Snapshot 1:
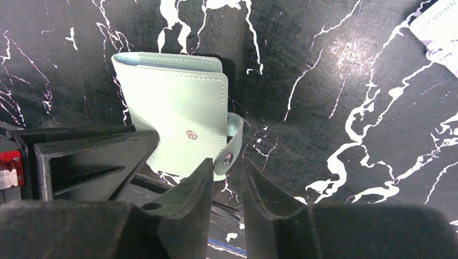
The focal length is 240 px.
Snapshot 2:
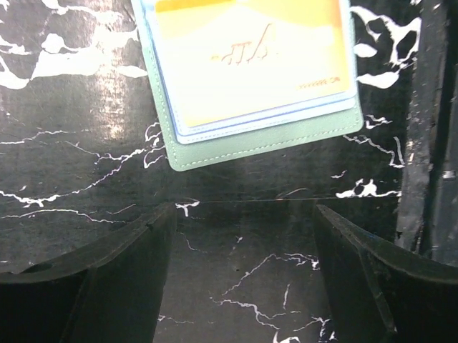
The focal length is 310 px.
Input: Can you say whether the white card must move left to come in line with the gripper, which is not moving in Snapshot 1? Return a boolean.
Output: true
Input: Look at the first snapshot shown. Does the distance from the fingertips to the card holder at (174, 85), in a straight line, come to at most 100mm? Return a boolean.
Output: true
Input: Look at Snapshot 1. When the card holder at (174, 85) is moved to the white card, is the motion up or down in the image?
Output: up
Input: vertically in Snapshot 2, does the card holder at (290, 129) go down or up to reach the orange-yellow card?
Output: up
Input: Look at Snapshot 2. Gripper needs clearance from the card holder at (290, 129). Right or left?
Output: left
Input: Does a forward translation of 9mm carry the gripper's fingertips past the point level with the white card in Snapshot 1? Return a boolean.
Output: false
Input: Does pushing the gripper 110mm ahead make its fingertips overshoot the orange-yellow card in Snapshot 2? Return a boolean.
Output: true
